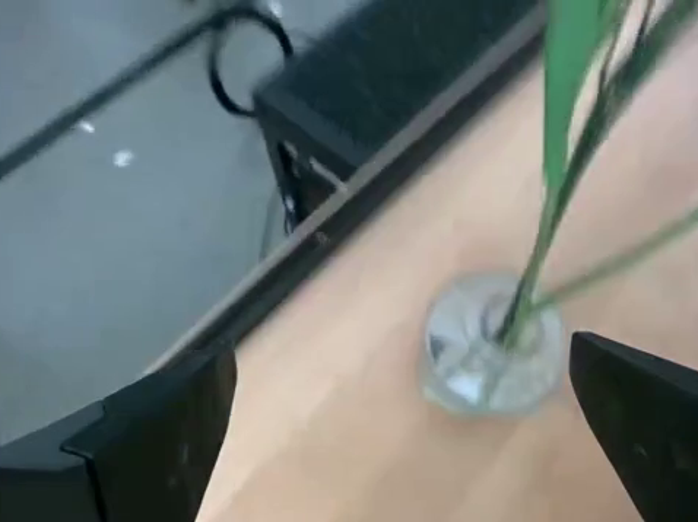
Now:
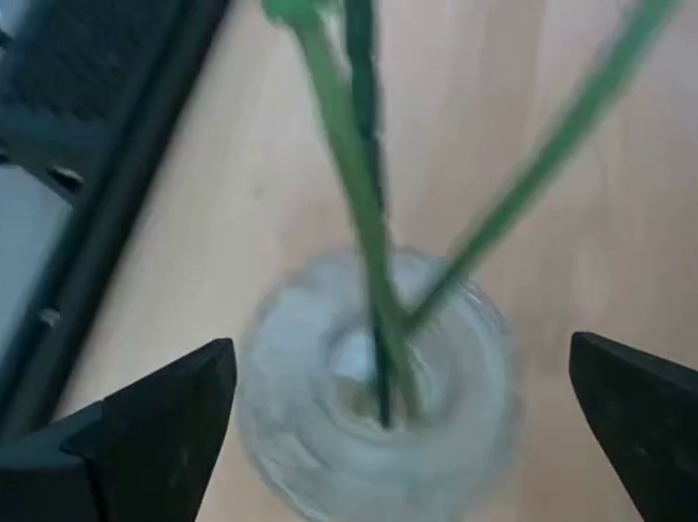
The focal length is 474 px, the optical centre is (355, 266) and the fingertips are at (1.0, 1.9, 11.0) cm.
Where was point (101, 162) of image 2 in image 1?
[364, 181]
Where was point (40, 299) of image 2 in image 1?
[319, 225]
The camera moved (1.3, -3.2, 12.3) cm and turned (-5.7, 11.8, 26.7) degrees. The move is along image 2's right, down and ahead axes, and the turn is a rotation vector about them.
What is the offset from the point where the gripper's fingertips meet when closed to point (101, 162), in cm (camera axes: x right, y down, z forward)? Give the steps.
Same point in image 1: (364, 181)
Lens distortion: small
Without the rotation = (364, 181) rotated by (5.7, -11.8, -26.7) degrees = (215, 158)
Parallax in x = 215 − 101 = 114 px
Pixels from centre = 215 − 355 = -140 px
Depth = (focal length × move right − pixels from centre × move ahead) / parallax = (474 × 1.3 − (-140) × 12.3) / 114 = (616.2 − (-1722)) / 114 = 2338.2 / 114 = 20.5 cm
Right of the camera ≈ -11.1 cm
Down from the camera ≈ -4.6 cm
Offset = (right, down, depth) − fingertips = (-11.1, -4.6, 20.5) − (1.0, 1.9, 11.0) = (-12.1, -6.5, 9.5) cm
Between the fingers? no
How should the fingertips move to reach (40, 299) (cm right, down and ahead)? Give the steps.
Same point in image 1: (319, 225)
Lens distortion: small
Without the rotation = (319, 225) rotated by (5.7, -11.8, -26.7) degrees = (193, 221)
Parallax in x = 193 − 40 = 153 px
Pixels from centre = 193 − 355 = -162 px
Depth = (focal length × move right − pixels from centre × move ahead) / parallax = (474 × 1.3 − (-162) × 12.3) / 153 = (616.2 − (-1992.6)) / 153 = 2608.8 / 153 = 17.1 cm
Right of the camera = (x − centre x) × depth / focal length = (40 − 355) × 17.1 / 474 = -11.4 cm
Down from the camera = (y − centre y) × depth / focal length = (299 − 266) × 17.1 / 474 = 1.2 cm
Offset = (right, down, depth) − fingertips = (-11.4, 1.2, 17.1) − (1.0, 1.9, 11.0) = (-12.4, -0.7, 6.1) cm
Between the fingers? no
